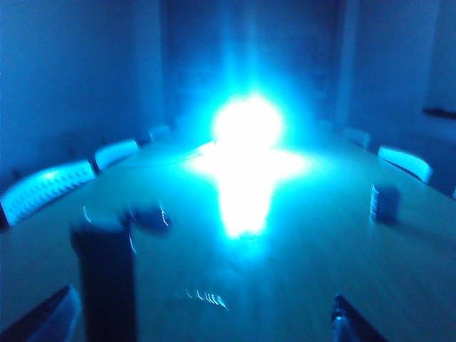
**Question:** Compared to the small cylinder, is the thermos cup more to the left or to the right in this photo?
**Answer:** left

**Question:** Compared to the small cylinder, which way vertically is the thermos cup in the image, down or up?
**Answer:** down

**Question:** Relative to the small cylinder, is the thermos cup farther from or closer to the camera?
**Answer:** closer

